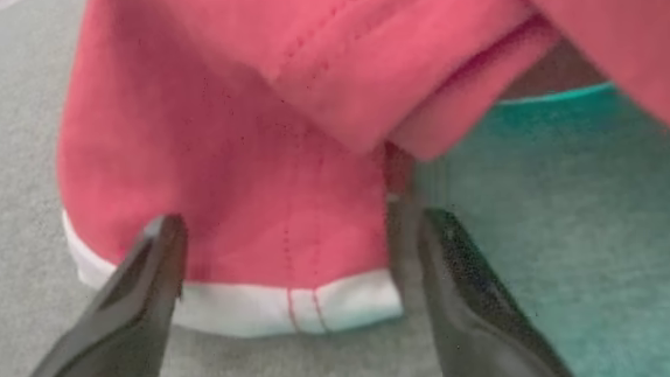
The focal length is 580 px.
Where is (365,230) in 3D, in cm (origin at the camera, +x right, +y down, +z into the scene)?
(0.5, 0.7, 9.8)

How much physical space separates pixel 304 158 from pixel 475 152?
35 millimetres

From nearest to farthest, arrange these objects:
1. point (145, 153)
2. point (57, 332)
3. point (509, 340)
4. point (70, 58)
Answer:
point (509, 340) < point (145, 153) < point (57, 332) < point (70, 58)

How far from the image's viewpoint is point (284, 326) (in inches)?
3.92

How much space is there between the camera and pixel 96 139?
0.331ft

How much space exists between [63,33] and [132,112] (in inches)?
6.58

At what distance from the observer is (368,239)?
0.098 meters

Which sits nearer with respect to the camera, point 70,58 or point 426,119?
point 426,119

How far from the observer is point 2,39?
27.0 cm

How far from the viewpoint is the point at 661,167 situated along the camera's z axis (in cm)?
9.8

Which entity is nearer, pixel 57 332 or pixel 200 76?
pixel 200 76

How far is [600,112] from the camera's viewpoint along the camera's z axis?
0.109 metres

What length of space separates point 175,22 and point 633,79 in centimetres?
6.6

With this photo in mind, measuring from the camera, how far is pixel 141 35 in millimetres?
92

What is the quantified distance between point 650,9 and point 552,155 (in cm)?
3.3

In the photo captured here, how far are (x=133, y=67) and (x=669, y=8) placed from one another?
0.080 metres

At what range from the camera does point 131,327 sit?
7.9cm

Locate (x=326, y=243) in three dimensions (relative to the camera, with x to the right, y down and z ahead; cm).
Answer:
(-0.2, 0.9, 9.9)

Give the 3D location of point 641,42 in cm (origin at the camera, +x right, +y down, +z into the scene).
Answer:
(4.0, -1.9, 7.9)

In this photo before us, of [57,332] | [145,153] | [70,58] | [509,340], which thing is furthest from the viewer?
[70,58]

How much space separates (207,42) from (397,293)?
52 millimetres

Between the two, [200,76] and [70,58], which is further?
[70,58]

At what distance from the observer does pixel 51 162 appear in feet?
0.547
